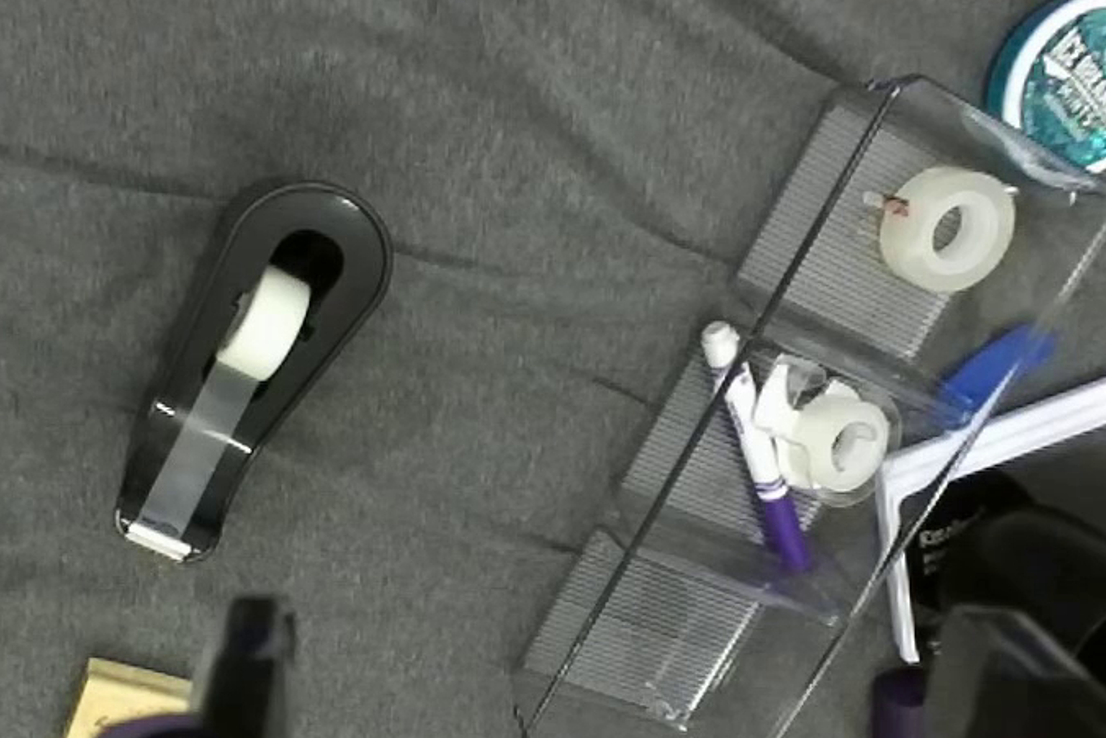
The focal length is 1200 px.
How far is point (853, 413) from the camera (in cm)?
58.4
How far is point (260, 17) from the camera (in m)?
0.471
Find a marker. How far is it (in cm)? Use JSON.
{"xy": [722, 341], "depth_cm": 56.9}
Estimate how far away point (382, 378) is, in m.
0.549
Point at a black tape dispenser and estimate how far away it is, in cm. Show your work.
Position in the image: (293, 275)
Edge pixels: (172, 556), (334, 186)
Span in the image = sqrt((334 - 172)**2 + (556 - 186)**2) = 404 px
True span ~ 16.2 cm
Depth = focal length * true span / span in the image = 1200 * 16.2 / 404 = 48.1 cm
